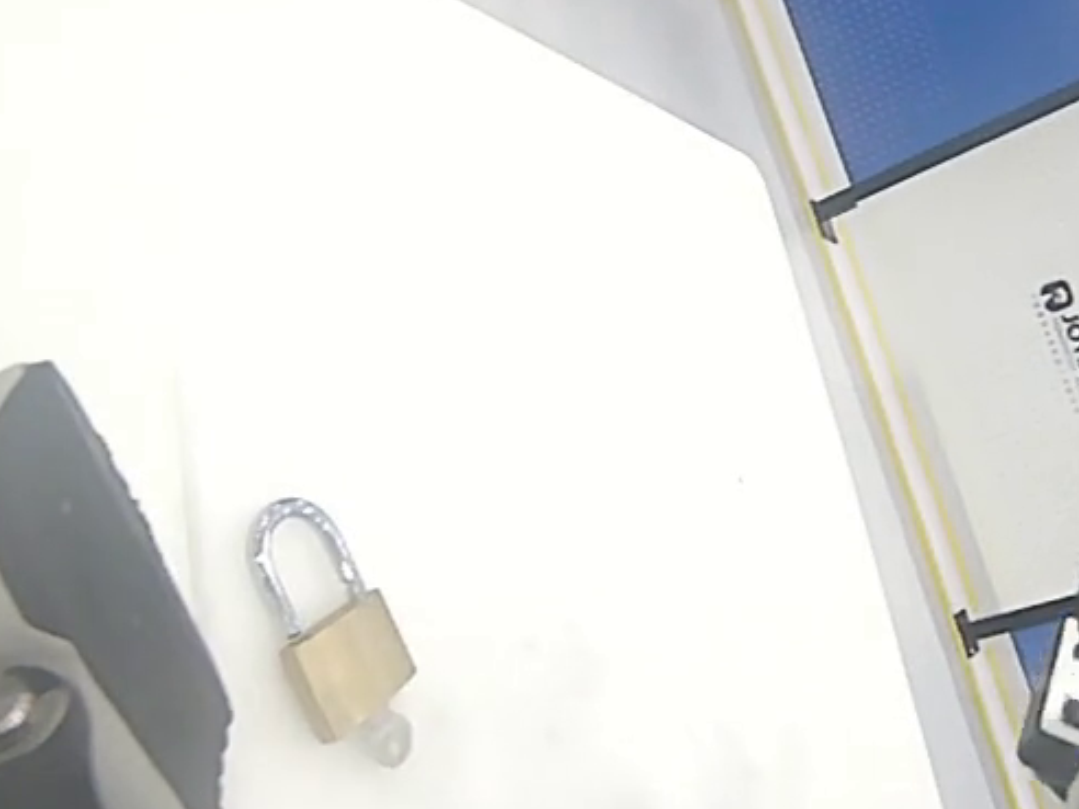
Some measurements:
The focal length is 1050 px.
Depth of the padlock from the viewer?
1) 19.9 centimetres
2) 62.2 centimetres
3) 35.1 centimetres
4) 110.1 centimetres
3
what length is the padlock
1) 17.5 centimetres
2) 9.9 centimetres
2
